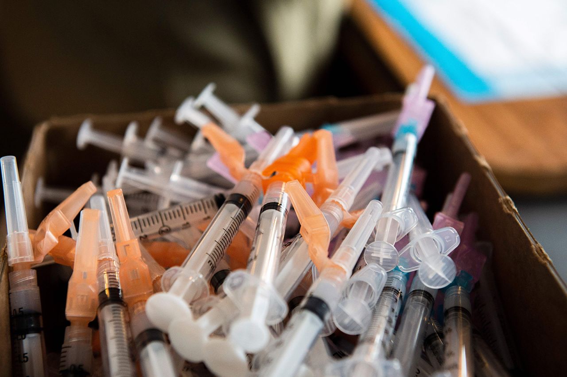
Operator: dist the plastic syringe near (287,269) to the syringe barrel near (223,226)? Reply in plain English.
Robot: Best guess: 3.4 cm.
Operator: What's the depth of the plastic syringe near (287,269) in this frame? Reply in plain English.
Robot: It's roughly 24.6 cm from the lens.
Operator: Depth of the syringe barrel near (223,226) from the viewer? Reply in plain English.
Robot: That's 26.3 cm.
